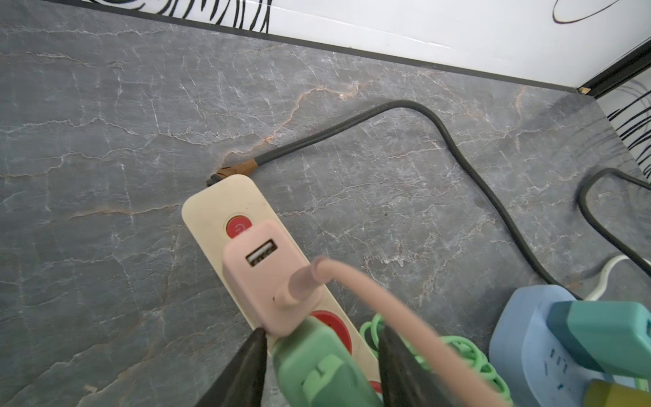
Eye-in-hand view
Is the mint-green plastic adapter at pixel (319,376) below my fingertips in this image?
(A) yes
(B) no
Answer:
A
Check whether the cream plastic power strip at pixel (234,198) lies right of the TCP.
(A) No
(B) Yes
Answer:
A
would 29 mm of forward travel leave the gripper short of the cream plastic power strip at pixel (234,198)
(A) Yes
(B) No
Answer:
A
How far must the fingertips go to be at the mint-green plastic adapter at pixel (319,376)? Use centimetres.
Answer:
1.5 cm
